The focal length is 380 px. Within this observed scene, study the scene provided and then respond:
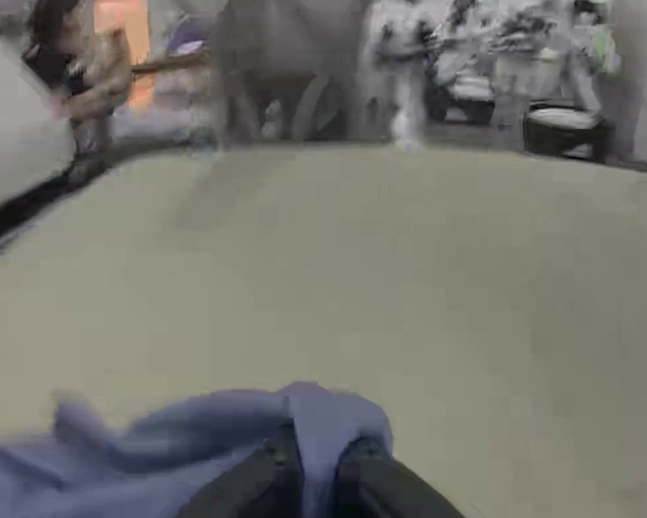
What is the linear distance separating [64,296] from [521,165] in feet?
3.19

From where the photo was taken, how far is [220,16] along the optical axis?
74.1cm

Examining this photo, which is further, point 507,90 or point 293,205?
point 507,90

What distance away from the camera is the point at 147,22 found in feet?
16.88

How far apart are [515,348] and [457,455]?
14.1 centimetres

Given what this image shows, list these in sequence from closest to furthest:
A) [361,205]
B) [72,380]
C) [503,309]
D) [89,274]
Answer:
1. [72,380]
2. [503,309]
3. [89,274]
4. [361,205]

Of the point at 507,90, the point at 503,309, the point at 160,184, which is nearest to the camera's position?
the point at 503,309

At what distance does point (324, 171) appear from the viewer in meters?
0.80

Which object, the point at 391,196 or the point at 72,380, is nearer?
the point at 72,380

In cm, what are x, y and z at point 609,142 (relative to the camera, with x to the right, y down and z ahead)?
(213.4, -88.3, 223.9)

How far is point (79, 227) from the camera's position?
0.64m

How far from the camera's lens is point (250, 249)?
1.724ft

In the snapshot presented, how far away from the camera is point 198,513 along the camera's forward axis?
0.07m

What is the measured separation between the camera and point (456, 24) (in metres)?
2.88

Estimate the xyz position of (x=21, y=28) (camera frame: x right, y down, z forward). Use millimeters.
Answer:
(-898, -699, 756)

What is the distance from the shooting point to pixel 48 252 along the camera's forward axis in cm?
56.5

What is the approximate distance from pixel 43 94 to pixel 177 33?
1.16 m

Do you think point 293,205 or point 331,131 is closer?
point 293,205

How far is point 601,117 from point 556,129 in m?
0.47

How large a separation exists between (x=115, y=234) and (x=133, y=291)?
8.17 inches

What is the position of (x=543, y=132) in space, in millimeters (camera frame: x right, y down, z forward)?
(1613, -934, 2393)

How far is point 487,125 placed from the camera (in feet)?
10.46

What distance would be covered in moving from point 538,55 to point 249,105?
318.5 cm
